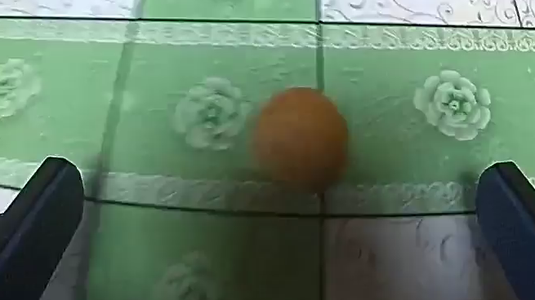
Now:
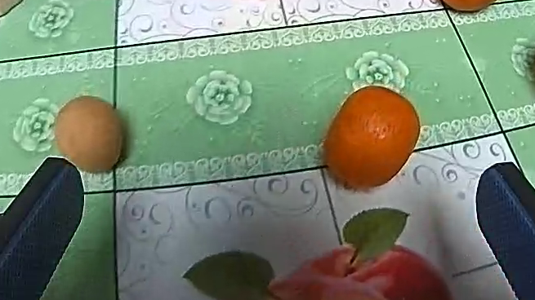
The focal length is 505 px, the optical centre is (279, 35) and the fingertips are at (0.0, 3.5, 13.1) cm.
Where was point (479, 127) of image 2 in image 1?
out of view
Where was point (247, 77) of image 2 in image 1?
[483, 83]
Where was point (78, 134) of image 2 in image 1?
[287, 137]
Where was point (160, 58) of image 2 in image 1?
[377, 44]
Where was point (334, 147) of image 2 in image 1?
out of view
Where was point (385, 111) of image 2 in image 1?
out of view
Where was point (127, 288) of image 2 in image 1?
out of view
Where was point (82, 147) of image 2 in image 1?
[290, 155]
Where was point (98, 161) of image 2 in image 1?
[309, 176]
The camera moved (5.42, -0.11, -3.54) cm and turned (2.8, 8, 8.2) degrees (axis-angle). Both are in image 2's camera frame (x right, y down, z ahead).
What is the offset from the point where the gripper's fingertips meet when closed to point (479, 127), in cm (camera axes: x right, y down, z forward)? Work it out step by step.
Match in image 1: out of view, so can't triangulate
Depth: about 16.8 cm
Right of the camera: about 7.1 cm
Down from the camera: about 3.3 cm
From the fingertips = (right, down, depth) - fingertips = (7.1, 3.3, 16.8) - (0.0, 3.5, 13.1) = (7.1, -0.2, 3.7) cm
Is that point where the fingertips would close? no
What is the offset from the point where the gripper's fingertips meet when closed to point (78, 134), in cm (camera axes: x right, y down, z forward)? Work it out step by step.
Match in image 1: (287, 137)
Lens distortion: too large to triangulate
Depth: about 14.5 cm
Right of the camera: about -6.2 cm
Down from the camera: about 3.0 cm
From the fingertips = (right, down, depth) - fingertips = (-6.2, 3.0, 14.5) - (0.0, 3.5, 13.1) = (-6.2, -0.5, 1.4) cm
Is that point where the fingertips would close? no
